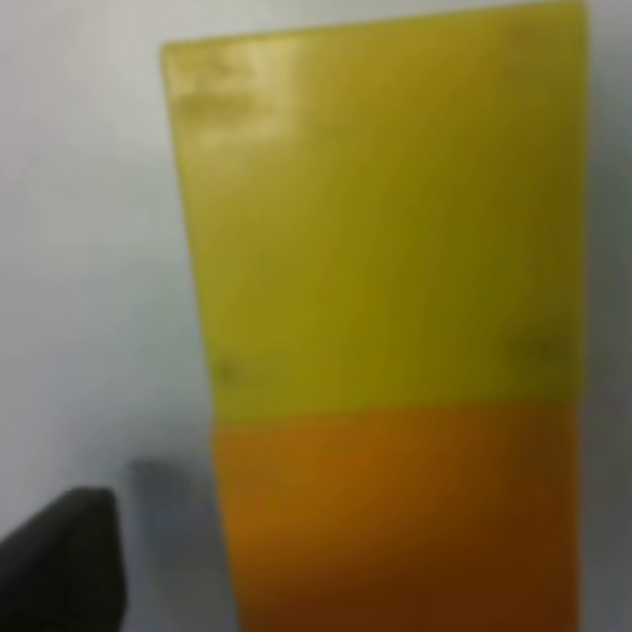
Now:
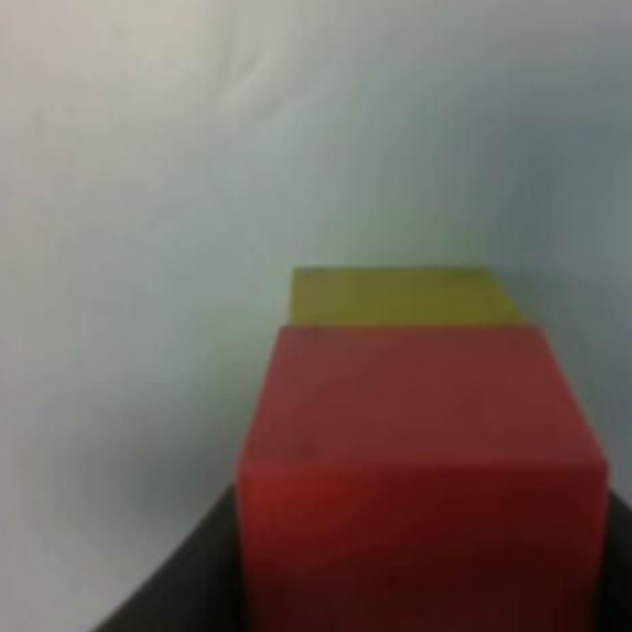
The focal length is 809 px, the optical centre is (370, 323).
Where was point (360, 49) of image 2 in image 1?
out of view
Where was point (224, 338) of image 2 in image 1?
[148, 184]
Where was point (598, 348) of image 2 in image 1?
out of view
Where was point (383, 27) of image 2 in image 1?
out of view
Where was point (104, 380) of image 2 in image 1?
out of view
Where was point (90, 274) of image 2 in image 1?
out of view
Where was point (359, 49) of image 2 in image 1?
out of view
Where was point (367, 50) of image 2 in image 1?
out of view
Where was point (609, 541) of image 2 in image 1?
on the gripper
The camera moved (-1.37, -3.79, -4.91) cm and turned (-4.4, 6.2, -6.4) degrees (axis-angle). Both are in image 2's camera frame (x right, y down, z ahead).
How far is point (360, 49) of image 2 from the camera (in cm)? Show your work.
Match in image 1: out of view, so can't triangulate
Depth by eye: about 15.3 cm
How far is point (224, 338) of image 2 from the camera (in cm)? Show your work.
Match in image 1: (148, 184)
Lens distortion: small
Corrected for the turn = (148, 184) rotated by (4.4, -6.2, 6.4) degrees = (67, 82)
Shift in y = 82 - 338 = -256 px
Pixels from centre = 82 - 323 = -241 px
Depth = (focal length * move down - pixels from centre * move ahead) / shift = (809 * (-3.79) - (-241) * (-4.91)) / (-256) = (-3066.11 - 1183.31) / (-256) = -4249.42 / (-256) = 16.6 cm
